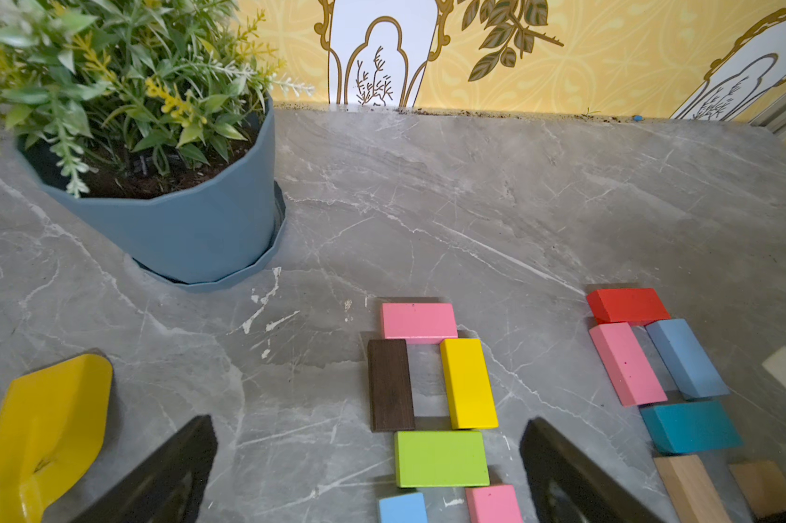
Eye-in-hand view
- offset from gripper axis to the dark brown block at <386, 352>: 1.8 cm to the right and 8.3 cm down
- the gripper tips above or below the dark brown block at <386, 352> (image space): below
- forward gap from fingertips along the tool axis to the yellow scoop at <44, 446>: 5.3 cm
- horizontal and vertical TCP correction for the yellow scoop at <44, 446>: 18.3 cm to the left and 8.6 cm down
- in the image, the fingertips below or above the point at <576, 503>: above
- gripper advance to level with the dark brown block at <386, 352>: 12.2 cm
